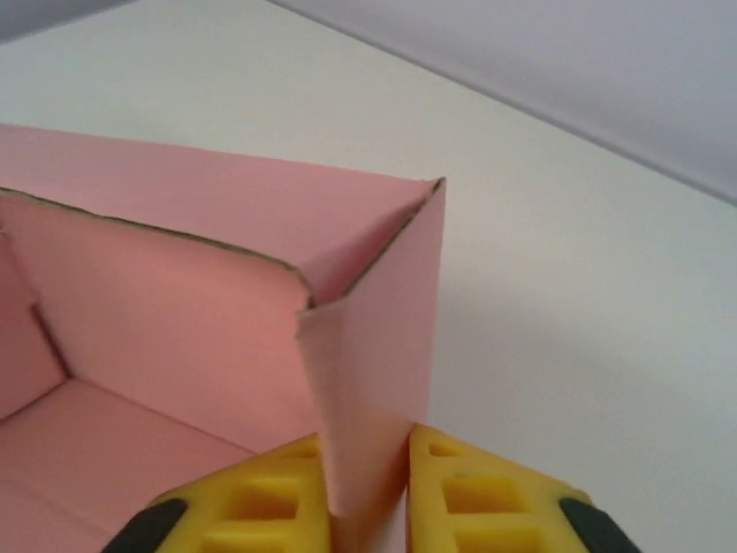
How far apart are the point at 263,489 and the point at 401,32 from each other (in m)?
0.583

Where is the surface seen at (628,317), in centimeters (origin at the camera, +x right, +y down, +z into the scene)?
(17.9, 2.9, 31.0)

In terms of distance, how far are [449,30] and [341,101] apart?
177 millimetres

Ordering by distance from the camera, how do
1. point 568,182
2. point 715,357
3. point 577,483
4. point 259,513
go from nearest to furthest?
point 259,513
point 577,483
point 715,357
point 568,182

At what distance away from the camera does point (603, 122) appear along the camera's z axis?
471 mm

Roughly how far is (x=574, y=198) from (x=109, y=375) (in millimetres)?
361

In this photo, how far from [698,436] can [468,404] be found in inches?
5.36

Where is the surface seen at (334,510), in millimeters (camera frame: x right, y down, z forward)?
(-5, 36, 68)

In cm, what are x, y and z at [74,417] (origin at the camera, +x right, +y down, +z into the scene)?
(-11.0, 5.3, 16.6)

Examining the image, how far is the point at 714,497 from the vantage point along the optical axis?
24.1 cm

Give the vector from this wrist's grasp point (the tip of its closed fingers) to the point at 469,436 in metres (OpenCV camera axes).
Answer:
(0.055, 0.055, 0.159)

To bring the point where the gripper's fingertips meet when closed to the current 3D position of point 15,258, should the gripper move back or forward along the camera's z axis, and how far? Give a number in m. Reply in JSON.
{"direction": "forward", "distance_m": 0.055}

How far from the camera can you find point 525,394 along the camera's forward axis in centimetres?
27.0

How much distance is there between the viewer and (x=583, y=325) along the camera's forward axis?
0.995 ft

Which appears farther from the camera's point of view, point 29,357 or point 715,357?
point 715,357

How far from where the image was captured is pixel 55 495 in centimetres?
14.8

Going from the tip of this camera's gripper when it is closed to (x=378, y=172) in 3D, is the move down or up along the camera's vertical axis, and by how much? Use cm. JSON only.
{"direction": "up", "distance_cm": 12.4}

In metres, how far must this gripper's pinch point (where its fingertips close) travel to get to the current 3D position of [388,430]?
0.017

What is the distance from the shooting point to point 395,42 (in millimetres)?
548

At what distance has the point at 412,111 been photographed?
0.446 metres

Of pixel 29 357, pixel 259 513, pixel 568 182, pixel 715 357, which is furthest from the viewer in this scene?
pixel 568 182

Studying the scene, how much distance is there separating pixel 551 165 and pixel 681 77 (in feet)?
0.495

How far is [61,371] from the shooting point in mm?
170

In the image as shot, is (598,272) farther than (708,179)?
No

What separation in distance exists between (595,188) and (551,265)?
11.1 cm

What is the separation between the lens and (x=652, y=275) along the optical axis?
335mm
